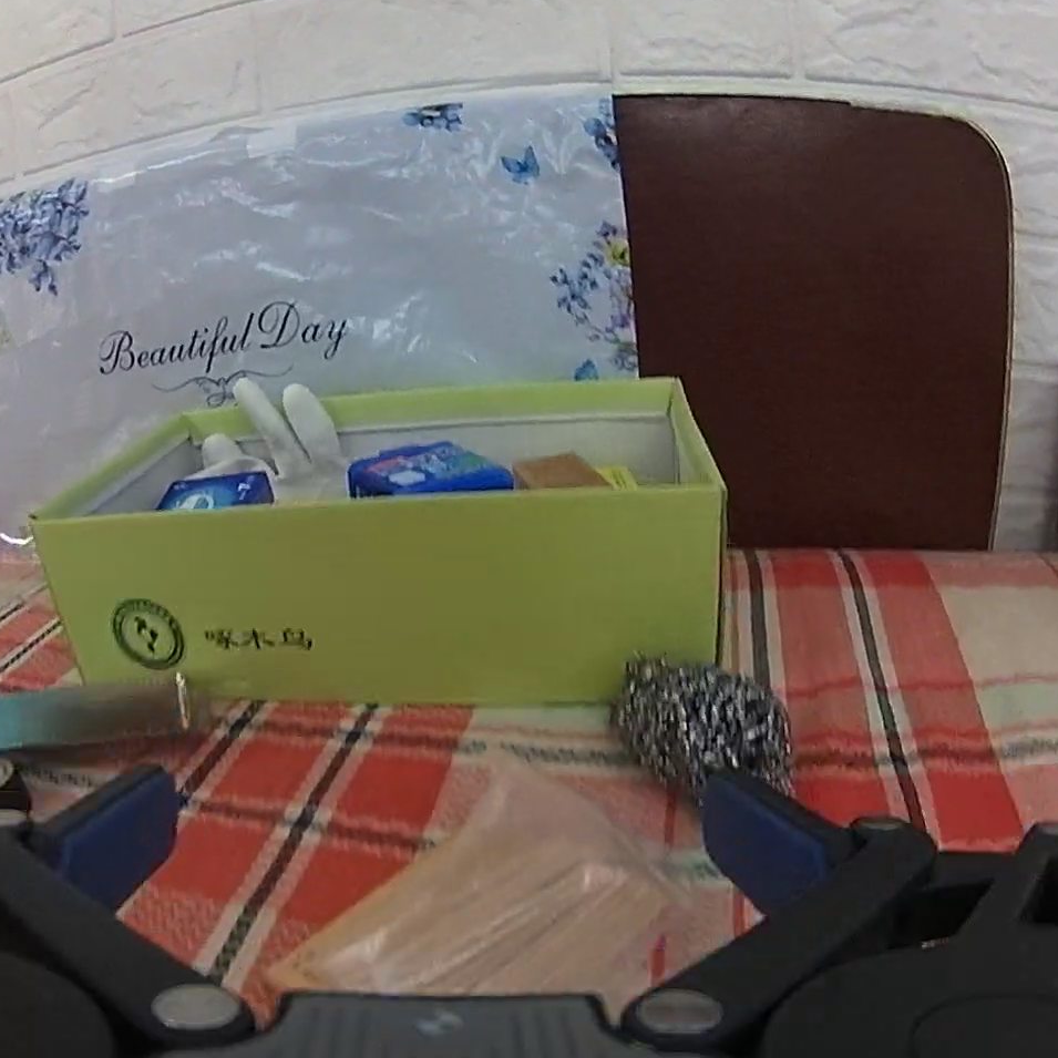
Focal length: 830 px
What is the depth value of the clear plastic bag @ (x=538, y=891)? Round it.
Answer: around 8 inches
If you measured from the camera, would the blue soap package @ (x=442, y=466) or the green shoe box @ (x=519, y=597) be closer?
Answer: the green shoe box
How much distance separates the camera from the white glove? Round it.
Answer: around 17 inches
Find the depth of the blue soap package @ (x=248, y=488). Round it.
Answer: around 16 inches
